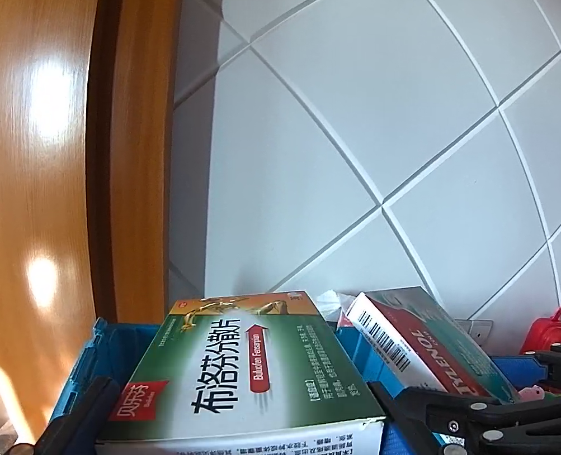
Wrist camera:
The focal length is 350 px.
The depth of the spot at (50, 152) is 45.6cm.
How much farther the spot at (471, 144) is than the spot at (302, 17) from the camera: 10.5cm.
Depth comparison of the spot at (456, 197) and the spot at (384, 314): the farther is the spot at (456, 197).
As the crow flies, the spot at (50, 152) to the spot at (384, 314) is 53.7cm.
